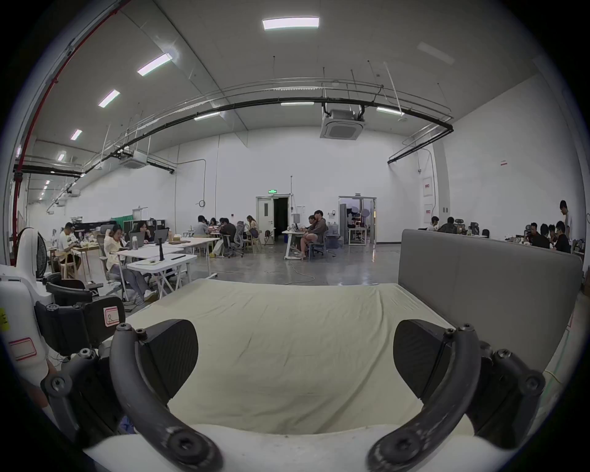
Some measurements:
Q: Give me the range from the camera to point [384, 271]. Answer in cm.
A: About 336.6 cm.
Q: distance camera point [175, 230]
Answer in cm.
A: Maybe 746.7 cm.
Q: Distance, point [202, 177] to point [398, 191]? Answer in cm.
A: Estimated: 914.4 cm.
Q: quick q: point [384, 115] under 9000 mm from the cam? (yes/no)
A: Yes
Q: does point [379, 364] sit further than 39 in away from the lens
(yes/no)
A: No
